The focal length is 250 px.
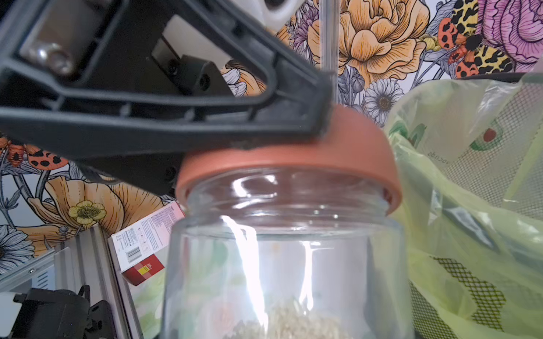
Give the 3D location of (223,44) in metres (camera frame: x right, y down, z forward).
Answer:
(-0.012, -0.030, 0.068)

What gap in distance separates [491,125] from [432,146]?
0.192ft

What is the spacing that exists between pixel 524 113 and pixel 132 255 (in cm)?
55.6

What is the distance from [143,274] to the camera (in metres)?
0.42

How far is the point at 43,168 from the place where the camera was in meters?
0.47

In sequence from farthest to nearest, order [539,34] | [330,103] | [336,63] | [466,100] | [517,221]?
[336,63] > [539,34] > [466,100] > [517,221] > [330,103]

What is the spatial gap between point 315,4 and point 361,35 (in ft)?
0.45

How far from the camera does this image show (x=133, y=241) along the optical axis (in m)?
0.45

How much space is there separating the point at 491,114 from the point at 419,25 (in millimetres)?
368

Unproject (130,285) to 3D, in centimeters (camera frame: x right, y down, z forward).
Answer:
(-24.4, 19.1, 42.9)

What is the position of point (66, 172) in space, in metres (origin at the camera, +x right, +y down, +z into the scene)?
(-0.386, 0.008, 0.495)

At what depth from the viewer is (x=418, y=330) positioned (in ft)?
0.74

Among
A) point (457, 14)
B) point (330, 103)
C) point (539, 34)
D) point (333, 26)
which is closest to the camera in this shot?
point (330, 103)

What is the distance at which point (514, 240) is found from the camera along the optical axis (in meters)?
0.11

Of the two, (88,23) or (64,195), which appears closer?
(88,23)

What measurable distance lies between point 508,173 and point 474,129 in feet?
0.23

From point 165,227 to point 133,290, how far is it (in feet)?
0.36

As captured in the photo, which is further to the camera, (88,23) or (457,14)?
(457,14)

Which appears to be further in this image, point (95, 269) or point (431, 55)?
point (431, 55)

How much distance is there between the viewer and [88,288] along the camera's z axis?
41.9cm

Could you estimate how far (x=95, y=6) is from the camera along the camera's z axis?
7.0 centimetres

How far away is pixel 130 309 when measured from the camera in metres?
0.39

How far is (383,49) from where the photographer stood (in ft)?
2.00
